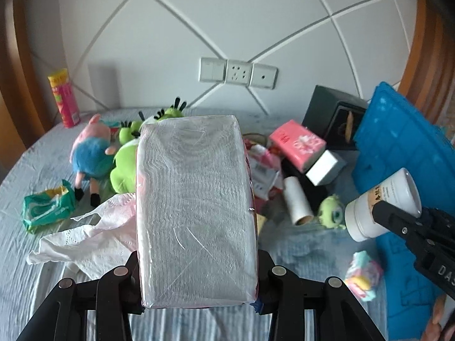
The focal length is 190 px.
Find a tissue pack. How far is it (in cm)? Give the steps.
Position in the image: (194, 201)
Opposite edges: (137, 216), (252, 208)
Apparent span = sqrt((252 - 137)**2 + (216 - 208)**2) = 115 px
Actual span ~ 4.9 cm
Distance = focal length * actual span / apparent span = 190 * 4.9 / 115 = 8.1 cm
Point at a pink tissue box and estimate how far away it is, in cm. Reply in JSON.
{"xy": [302, 147], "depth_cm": 38.2}
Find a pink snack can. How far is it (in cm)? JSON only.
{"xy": [59, 80], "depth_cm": 41.5}
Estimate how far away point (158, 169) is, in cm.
8.3
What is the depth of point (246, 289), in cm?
6.7
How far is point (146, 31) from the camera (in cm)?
43.5
